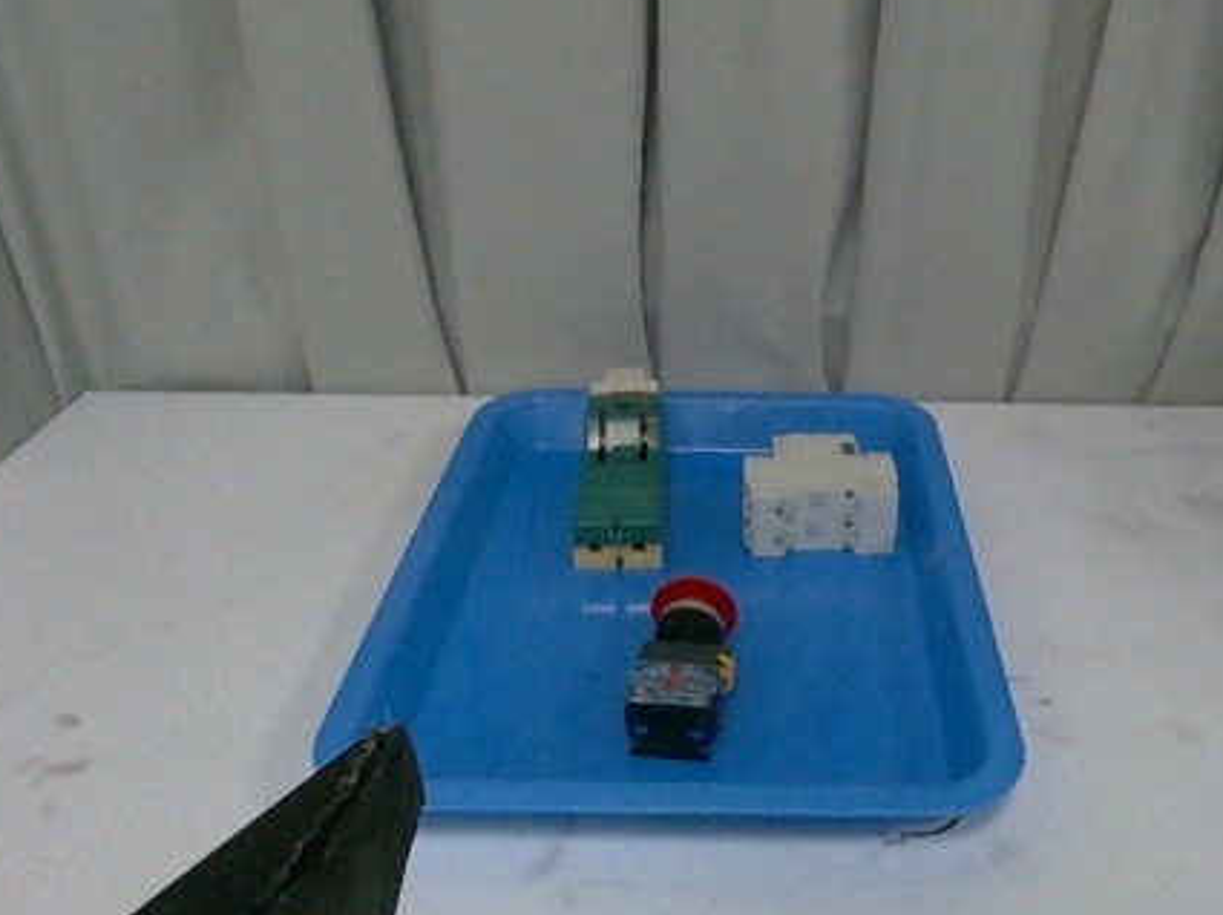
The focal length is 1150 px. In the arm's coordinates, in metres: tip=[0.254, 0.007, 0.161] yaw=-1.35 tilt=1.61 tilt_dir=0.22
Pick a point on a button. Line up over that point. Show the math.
Button: at (680, 674)
Where the gripper would land: below the picture
Error right in the picture ≈ -0.038 m
Error up in the picture ≈ 0.298 m
Picture right, in the arm's axes = (cos(yaw), sin(yaw)) = (cos(-1.35), sin(-1.35)) = (0.219, -0.976)
Picture up, in the arm's axes = (-sin(yaw), cos(yaw)) = (0.976, 0.219)
Move = error right × picture right + error up × picture up = -0.038 × (0.219, -0.976) + 0.298 × (0.976, 0.219) = (0.283, 0.102) m
New position = tip + move = (0.254, 0.007) + (0.283, 0.102) = (0.537, 0.109) m
Distance to move = √(0.283² + 0.102²) = 0.301 m
Lined up to begin with (within 0.02 m)? 0.301 ≥ 0.02, so no
